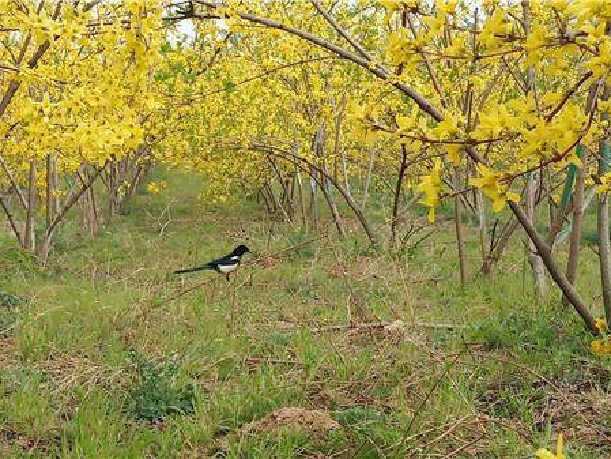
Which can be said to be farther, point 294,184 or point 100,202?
point 100,202

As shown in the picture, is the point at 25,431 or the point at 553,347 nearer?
the point at 25,431

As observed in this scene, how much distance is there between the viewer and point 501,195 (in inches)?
73.4

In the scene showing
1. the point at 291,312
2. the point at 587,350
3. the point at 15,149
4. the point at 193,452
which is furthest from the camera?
the point at 15,149

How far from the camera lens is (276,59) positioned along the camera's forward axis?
7.03 metres

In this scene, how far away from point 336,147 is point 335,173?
0.62 meters

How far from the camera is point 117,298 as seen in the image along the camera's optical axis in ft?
20.0

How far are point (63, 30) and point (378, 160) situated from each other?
10.2 m

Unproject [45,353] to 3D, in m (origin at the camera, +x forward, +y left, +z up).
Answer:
(4.66, 1.54, -0.73)

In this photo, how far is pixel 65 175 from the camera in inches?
603

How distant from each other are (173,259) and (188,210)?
8.69 metres

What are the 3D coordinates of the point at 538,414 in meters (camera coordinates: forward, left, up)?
(3.80, -1.14, -0.91)

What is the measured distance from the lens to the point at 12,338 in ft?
16.2

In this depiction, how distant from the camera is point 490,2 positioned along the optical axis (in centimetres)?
428

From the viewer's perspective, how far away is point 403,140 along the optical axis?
2033 mm

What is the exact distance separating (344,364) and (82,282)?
13.3 feet

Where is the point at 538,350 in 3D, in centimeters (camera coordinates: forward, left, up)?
(466, -140, -73)

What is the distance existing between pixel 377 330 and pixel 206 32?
2.26 m

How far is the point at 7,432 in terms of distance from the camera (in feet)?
11.9

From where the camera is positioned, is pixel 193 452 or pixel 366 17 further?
pixel 366 17

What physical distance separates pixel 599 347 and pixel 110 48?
90.9 inches

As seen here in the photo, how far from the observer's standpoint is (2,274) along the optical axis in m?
7.97

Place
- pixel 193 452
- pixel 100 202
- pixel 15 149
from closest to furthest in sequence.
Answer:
pixel 193 452 → pixel 15 149 → pixel 100 202
